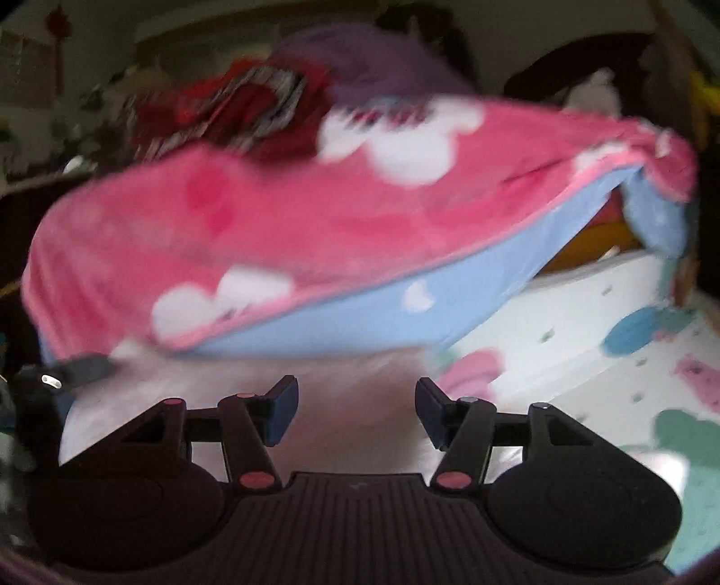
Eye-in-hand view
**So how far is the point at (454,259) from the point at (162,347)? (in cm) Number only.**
39.0

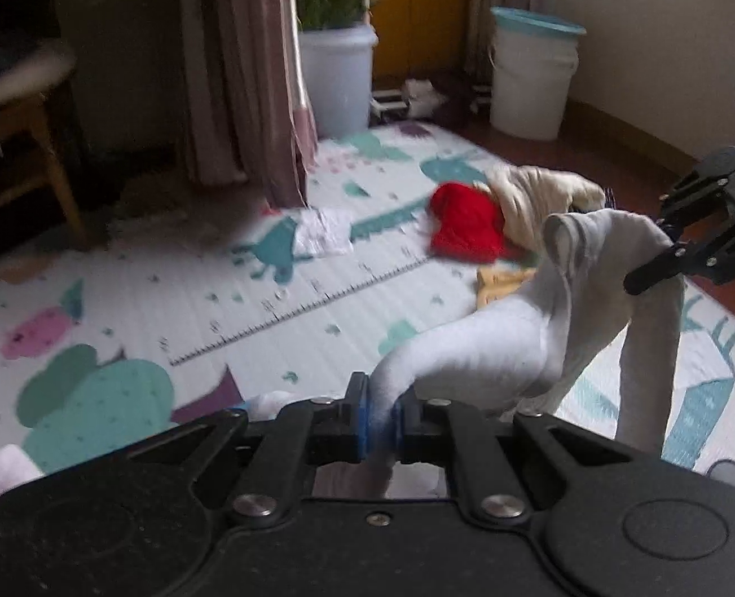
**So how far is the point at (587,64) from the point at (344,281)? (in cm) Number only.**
147.6

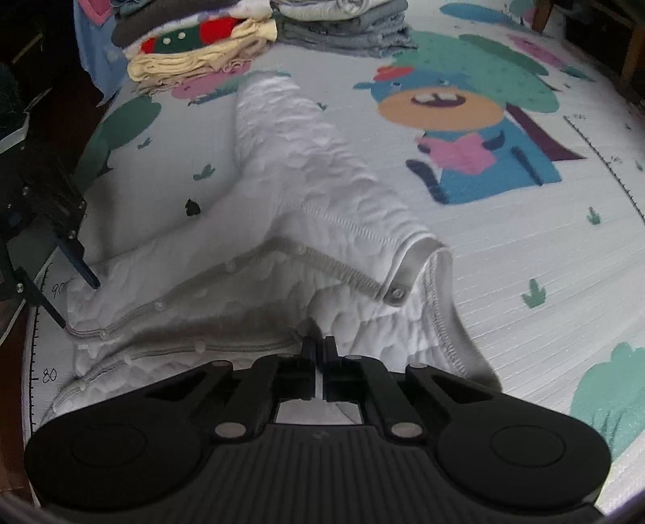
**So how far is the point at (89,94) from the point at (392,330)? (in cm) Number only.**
92.6

